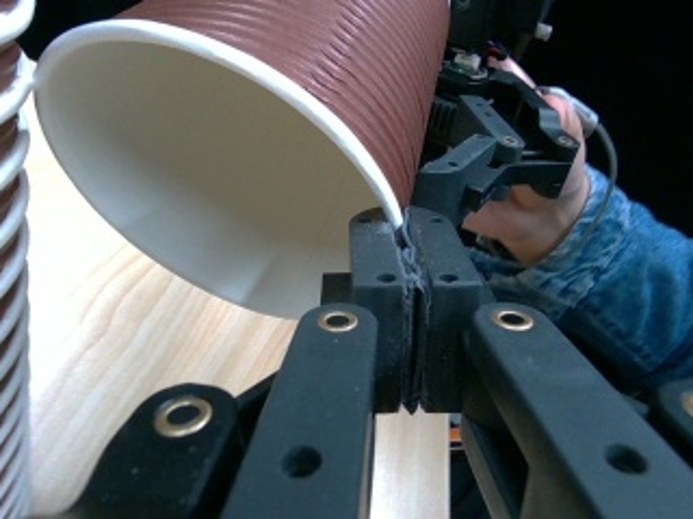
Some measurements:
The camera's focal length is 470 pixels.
the spot at pixel [585, 373] distance to camera: 5.9 centimeters.
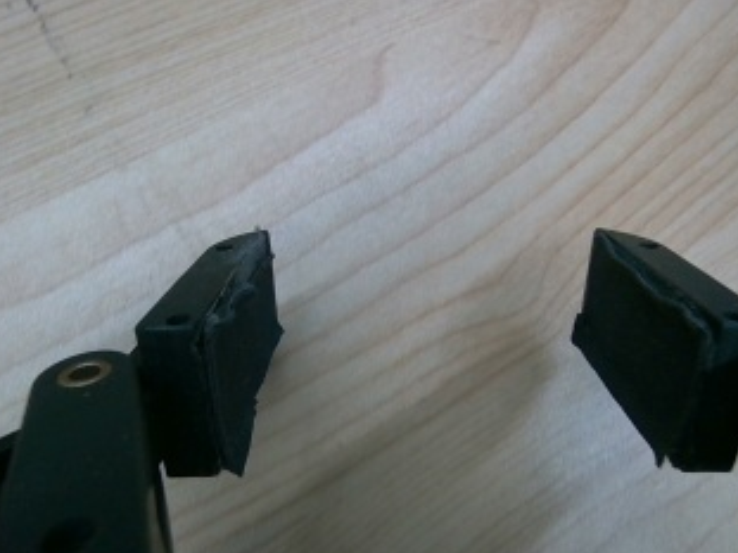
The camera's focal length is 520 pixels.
the spot at pixel [193, 499] distance to camera: 10.4 centimeters.
